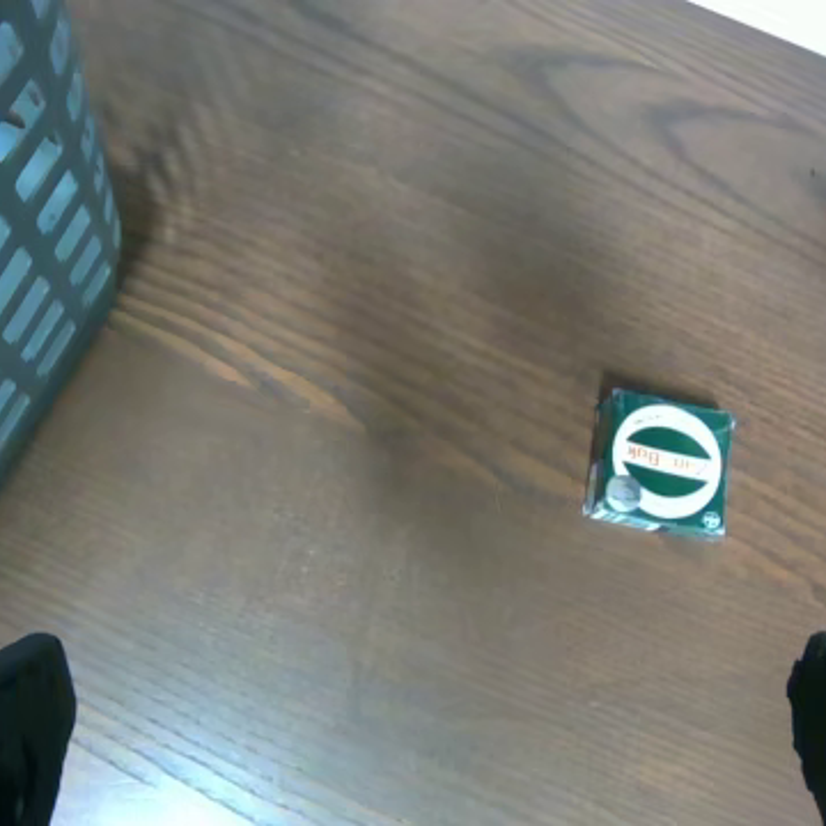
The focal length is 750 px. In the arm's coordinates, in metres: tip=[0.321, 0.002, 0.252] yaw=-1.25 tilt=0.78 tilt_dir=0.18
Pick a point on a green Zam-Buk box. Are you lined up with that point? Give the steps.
Green Zam-Buk box: at (661, 439)
Spot straight below the gripper: (339, 661)
Gap right in the image ≈ 0.152 m
Gap up in the image ≈ 0.104 m
Image right, in the arm's axes = (cos(yaw), sin(yaw)) = (cos(-1.25), sin(-1.25)) = (0.315, -0.949)
Image up, in the arm's axes = (-sin(yaw), cos(yaw)) = (0.949, 0.315)
Move = gap right * image right + gap up * image up = 0.152 * (0.315, -0.949) + 0.104 * (0.949, 0.315) = (0.147, -0.111) m
New position = tip + move = (0.321, 0.002) + (0.147, -0.111) = (0.468, -0.109) m
Distance to move = sqrt(0.147^2 + (-0.111)^2) = 0.184 m
Lined up (within 0.02 m)? 0.184 >= 0.02, so no
